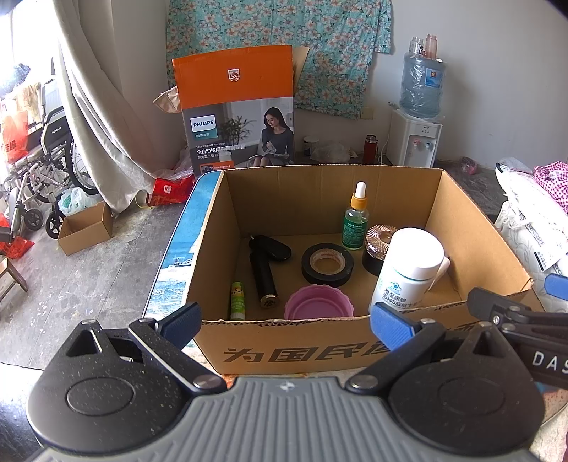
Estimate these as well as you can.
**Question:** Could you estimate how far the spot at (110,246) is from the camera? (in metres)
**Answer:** 1.107

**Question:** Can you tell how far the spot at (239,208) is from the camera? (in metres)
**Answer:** 0.365

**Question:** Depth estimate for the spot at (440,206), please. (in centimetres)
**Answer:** 34.7

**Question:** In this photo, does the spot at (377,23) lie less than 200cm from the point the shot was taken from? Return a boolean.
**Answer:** True

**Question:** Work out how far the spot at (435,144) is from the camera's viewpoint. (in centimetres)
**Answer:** 141.0

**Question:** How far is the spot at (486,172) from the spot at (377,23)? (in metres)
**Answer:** 1.403

